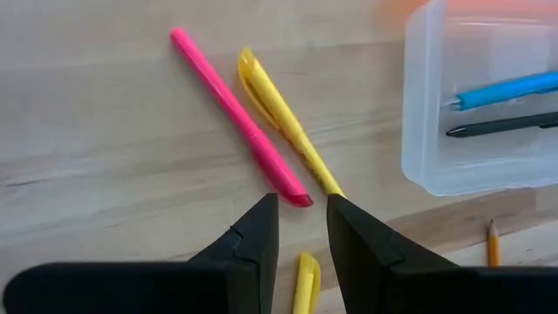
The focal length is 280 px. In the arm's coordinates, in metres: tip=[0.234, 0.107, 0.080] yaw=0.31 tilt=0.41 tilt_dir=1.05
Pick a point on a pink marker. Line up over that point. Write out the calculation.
Pink marker: pixel (283, 180)
Where the gripper would land: (256, 178)
Gap right in the image: about 0.016 m
Gap up in the image: about -0.001 m
Image right, in the arm's axes = (cos(yaw), sin(yaw)) = (cos(0.31), sin(0.31)) = (0.952, 0.305)
Image up, in the arm's axes = (-sin(yaw), cos(yaw)) = (-0.305, 0.952)
Move = gap right * image right + gap up * image up = 0.016 * (0.952, 0.305) + (-0.001) * (-0.305, 0.952) = (0.016, 0.004) m
New position = tip + move = (0.234, 0.107) + (0.016, 0.004) = (0.250, 0.111) m
Distance to move = sqrt(0.016^2 + 0.004^2) = 0.016 m
Lined up before moving (within 0.02 m)? 0.016 < 0.02, so yes
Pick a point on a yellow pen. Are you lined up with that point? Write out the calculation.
Yellow pen: pixel (260, 88)
Where the gripper would land: (256, 178)
Gap right in the image: about 0.001 m
Gap up in the image: about 0.059 m
Image right, in the arm's axes = (cos(yaw), sin(yaw)) = (cos(0.31), sin(0.31)) = (0.952, 0.305)
Image up, in the arm's axes = (-sin(yaw), cos(yaw)) = (-0.305, 0.952)
Move = gap right * image right + gap up * image up = 0.001 * (0.952, 0.305) + 0.059 * (-0.305, 0.952) = (-0.017, 0.056) m
New position = tip + move = (0.234, 0.107) + (-0.017, 0.056) = (0.217, 0.163) m
Distance to move = sqrt((-0.017)^2 + 0.056^2) = 0.059 m
Lined up (within 0.02 m)? 0.059 >= 0.02, so no
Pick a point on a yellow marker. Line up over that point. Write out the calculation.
Yellow marker: pixel (309, 282)
Where the gripper would land: (256, 178)
Gap right in the image: about 0.037 m
Gap up in the image: about -0.079 m
Image right, in the arm's axes = (cos(yaw), sin(yaw)) = (cos(0.31), sin(0.31)) = (0.952, 0.305)
Image up, in the arm's axes = (-sin(yaw), cos(yaw)) = (-0.305, 0.952)
Move = gap right * image right + gap up * image up = 0.037 * (0.952, 0.305) + (-0.079) * (-0.305, 0.952) = (0.059, -0.064) m
New position = tip + move = (0.234, 0.107) + (0.059, -0.064) = (0.293, 0.043) m
Distance to move = sqrt(0.059^2 + (-0.064)^2) = 0.087 m
Lined up before moving (within 0.02 m)? 0.087 >= 0.02, so no
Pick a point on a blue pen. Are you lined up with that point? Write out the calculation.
Blue pen: pixel (539, 83)
Where the gripper would land: (256, 178)
Gap right in the image: about 0.231 m
Gap up in the image: about 0.070 m
Image right, in the arm's axes = (cos(yaw), sin(yaw)) = (cos(0.31), sin(0.31)) = (0.952, 0.305)
Image up, in the arm's axes = (-sin(yaw), cos(yaw)) = (-0.305, 0.952)
Move = gap right * image right + gap up * image up = 0.231 * (0.952, 0.305) + 0.070 * (-0.305, 0.952) = (0.199, 0.137) m
New position = tip + move = (0.234, 0.107) + (0.199, 0.137) = (0.433, 0.244) m
Distance to move = sqrt(0.199^2 + 0.137^2) = 0.242 m
Lined up (within 0.02 m)? 0.242 >= 0.02, so no
